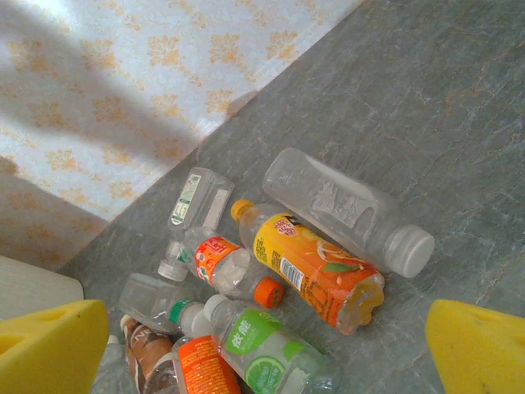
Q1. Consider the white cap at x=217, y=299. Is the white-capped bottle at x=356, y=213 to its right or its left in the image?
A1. right

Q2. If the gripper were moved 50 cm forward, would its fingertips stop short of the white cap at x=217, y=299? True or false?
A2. false

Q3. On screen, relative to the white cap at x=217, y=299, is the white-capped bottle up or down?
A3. up

